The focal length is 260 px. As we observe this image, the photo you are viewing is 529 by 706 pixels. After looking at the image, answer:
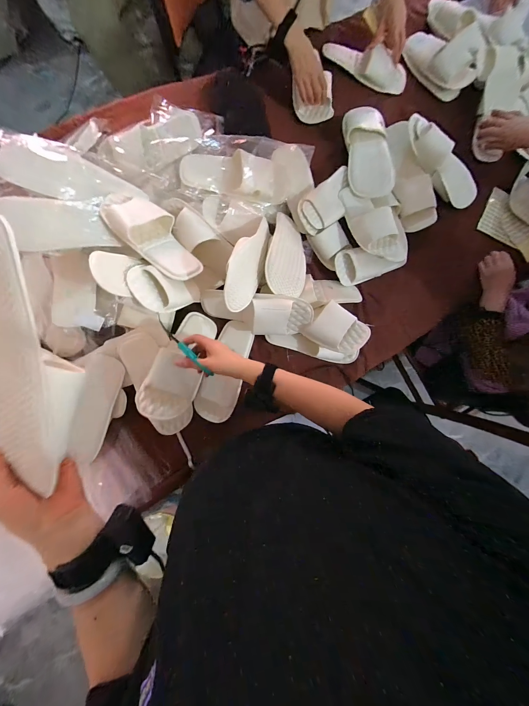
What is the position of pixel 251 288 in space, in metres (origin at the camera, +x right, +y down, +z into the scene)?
(-0.029, -0.140, 0.563)

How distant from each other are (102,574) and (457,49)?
1473 mm

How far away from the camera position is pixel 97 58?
113.5cm

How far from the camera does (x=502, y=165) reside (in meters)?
0.841

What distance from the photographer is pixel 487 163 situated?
2.816ft

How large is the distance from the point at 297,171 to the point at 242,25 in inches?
21.28

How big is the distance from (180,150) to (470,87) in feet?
3.061

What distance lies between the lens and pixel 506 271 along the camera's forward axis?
2.283ft

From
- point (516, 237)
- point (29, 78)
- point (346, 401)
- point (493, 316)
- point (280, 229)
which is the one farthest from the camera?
point (29, 78)

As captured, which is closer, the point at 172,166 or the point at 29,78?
the point at 172,166

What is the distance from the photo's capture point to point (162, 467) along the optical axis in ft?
2.058

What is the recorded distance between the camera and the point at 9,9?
1532 mm

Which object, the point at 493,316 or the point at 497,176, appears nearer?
the point at 493,316

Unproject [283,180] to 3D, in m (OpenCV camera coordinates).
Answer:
(0.049, -0.438, 0.660)

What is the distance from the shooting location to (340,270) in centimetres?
69.3

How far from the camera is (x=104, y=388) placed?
577 mm

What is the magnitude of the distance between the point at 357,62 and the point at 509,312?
877 millimetres

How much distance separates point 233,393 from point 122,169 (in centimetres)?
60.4

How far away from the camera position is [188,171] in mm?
648

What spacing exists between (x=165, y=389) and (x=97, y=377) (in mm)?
162

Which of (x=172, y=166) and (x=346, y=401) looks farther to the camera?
(x=172, y=166)

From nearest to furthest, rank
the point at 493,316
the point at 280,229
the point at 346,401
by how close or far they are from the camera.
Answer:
the point at 346,401
the point at 280,229
the point at 493,316

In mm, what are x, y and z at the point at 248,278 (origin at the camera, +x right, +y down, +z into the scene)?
(-33, -156, 544)
